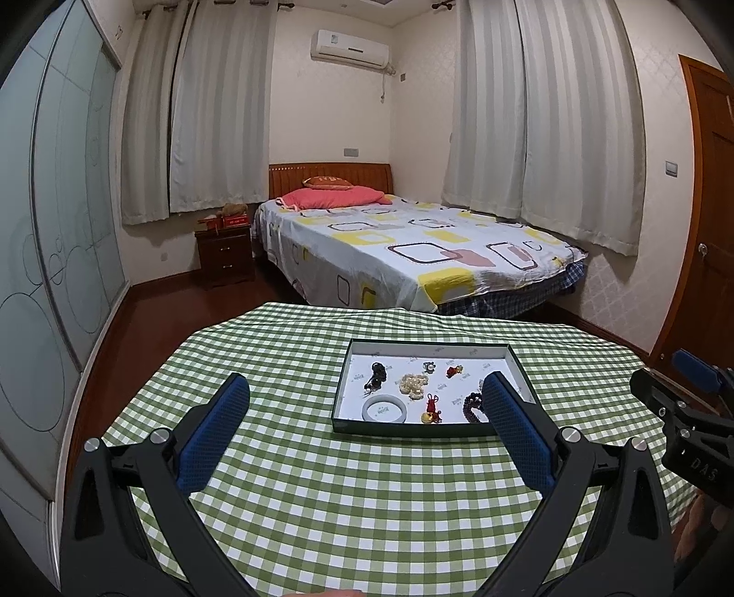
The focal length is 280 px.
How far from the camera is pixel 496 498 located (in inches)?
10.51

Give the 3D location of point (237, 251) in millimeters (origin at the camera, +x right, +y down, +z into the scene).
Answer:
(-1045, -362, 2099)

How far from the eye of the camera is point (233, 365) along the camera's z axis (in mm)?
512

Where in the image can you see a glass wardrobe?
(51, 276)

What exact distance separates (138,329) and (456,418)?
1998 millimetres

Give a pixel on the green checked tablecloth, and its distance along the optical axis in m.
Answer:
(344, 496), 0.287 m

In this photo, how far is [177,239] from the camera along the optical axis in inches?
81.47

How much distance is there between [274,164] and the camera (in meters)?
2.340

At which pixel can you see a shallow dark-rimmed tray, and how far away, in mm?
[349, 381], 490 mm

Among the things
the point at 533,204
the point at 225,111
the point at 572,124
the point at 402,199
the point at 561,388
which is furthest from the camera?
the point at 402,199

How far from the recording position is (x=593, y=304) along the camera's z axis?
1439 mm

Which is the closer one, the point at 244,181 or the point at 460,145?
the point at 460,145

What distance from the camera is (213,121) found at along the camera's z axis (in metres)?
1.779

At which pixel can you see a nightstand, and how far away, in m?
[225, 255], 2.051 m

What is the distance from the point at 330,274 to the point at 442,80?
89.32 inches

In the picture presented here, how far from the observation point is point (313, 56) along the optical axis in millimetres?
2002

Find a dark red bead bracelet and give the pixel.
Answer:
(471, 404)

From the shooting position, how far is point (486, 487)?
0.286m

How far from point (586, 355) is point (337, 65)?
313.8cm

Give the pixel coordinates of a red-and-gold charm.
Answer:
(431, 410)

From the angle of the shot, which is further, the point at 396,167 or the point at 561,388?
the point at 396,167

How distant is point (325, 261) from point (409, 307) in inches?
21.41

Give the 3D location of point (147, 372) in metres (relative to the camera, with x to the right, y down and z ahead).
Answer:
(-1.165, 0.400, 1.128)
